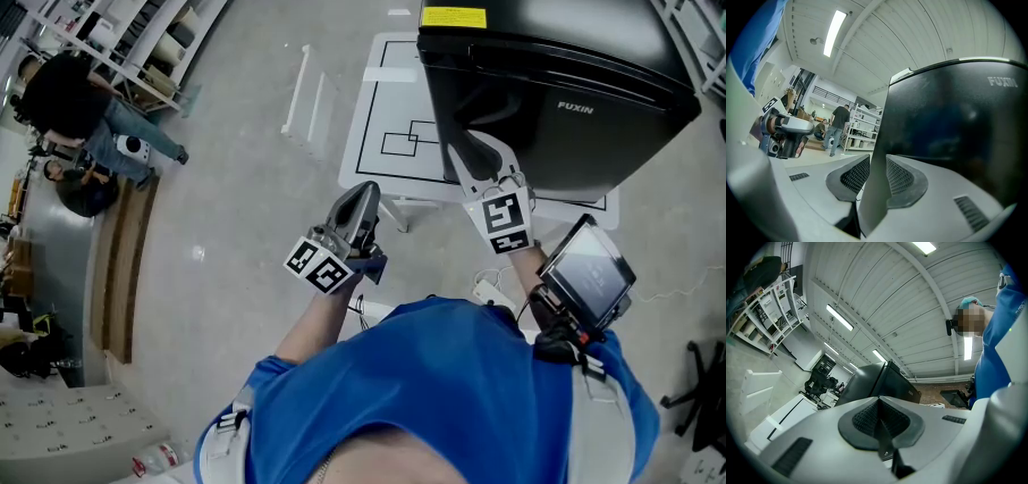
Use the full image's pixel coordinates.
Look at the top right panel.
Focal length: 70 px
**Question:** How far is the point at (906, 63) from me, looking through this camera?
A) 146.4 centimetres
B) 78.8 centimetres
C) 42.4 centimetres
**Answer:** A

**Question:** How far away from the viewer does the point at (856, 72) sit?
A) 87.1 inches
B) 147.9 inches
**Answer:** A

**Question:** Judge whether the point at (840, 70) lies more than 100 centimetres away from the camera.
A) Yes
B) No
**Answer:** A

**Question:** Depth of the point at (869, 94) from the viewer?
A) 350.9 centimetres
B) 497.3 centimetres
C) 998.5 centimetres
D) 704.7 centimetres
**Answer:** A

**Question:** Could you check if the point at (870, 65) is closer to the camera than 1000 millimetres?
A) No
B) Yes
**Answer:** A

